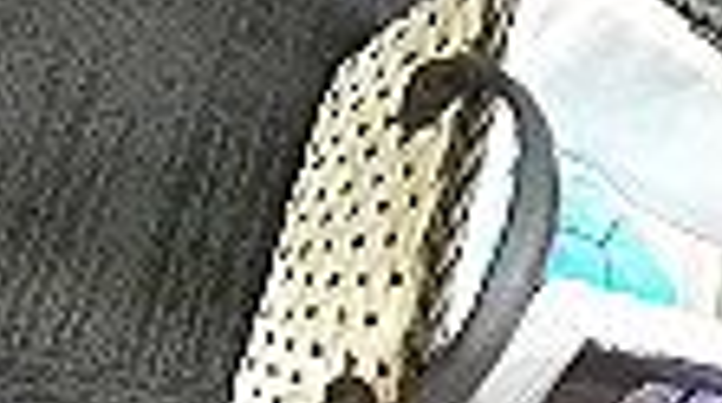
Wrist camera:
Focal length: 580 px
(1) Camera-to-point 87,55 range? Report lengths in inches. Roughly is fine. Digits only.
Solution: 12
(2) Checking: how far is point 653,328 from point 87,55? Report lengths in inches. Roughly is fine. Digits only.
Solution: 13
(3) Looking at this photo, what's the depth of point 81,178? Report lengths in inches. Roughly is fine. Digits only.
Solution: 12
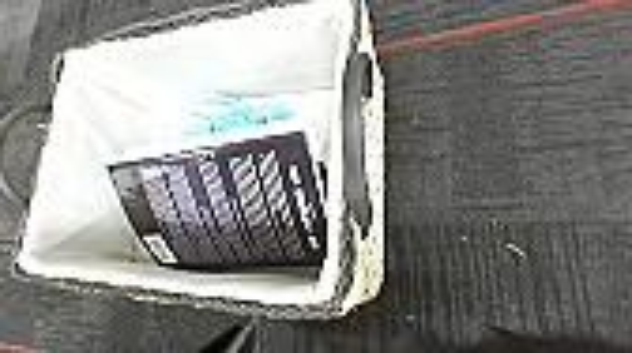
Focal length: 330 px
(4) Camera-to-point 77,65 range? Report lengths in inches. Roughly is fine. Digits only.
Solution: 16
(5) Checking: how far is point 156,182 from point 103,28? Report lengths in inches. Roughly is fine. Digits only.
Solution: 22
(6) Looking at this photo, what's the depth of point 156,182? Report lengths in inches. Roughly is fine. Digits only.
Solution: 14
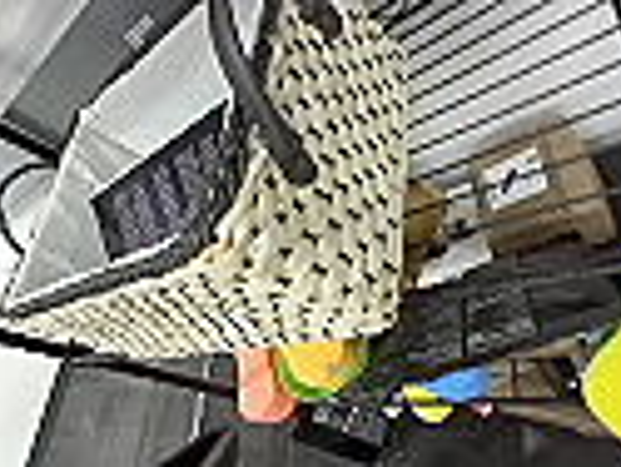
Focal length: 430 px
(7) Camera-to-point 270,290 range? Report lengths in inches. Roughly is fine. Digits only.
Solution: 11
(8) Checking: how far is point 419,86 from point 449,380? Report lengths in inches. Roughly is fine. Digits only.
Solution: 17
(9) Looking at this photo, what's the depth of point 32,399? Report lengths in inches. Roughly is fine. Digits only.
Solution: 112
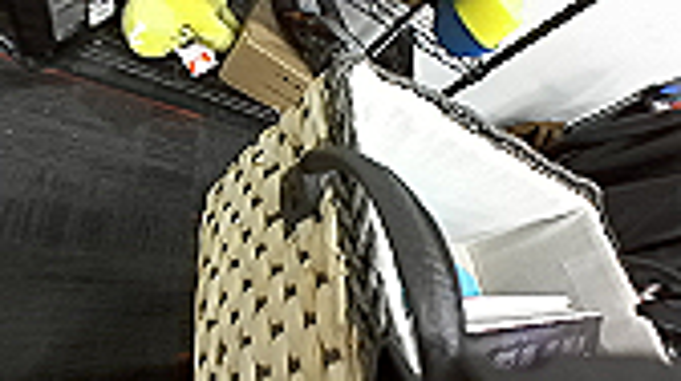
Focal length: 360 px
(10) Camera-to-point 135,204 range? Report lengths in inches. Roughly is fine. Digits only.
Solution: 33
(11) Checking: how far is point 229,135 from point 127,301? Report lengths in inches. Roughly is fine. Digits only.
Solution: 21
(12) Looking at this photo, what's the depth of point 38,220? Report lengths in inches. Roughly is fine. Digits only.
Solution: 28
